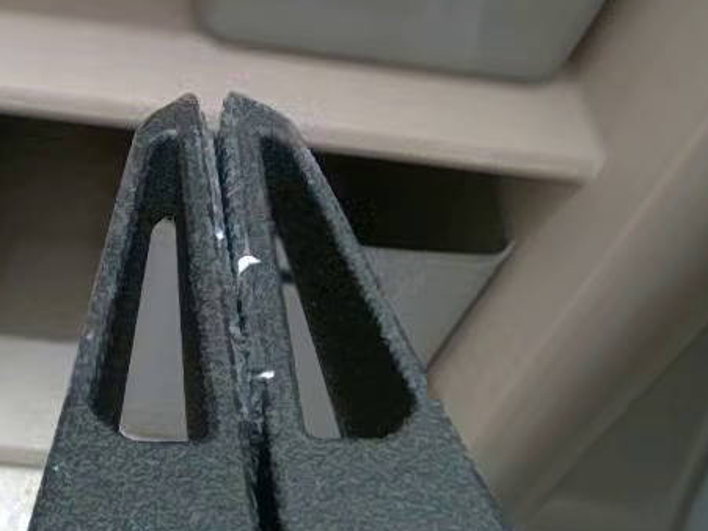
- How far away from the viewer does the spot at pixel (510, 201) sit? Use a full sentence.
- Seen from the camera, the spot at pixel (510, 201) lies at a depth of 0.740 metres.
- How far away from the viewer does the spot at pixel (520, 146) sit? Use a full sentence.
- Seen from the camera, the spot at pixel (520, 146) lies at a depth of 0.625 metres.
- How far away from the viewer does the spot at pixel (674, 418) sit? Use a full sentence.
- Seen from the camera, the spot at pixel (674, 418) lies at a depth of 0.573 metres.
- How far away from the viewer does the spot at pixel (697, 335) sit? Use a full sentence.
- Seen from the camera, the spot at pixel (697, 335) lies at a depth of 0.580 metres.
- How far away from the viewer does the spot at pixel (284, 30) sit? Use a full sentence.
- Seen from the camera, the spot at pixel (284, 30) lies at a depth of 0.591 metres.
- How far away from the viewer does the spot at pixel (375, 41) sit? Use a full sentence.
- Seen from the camera, the spot at pixel (375, 41) lies at a depth of 0.604 metres.
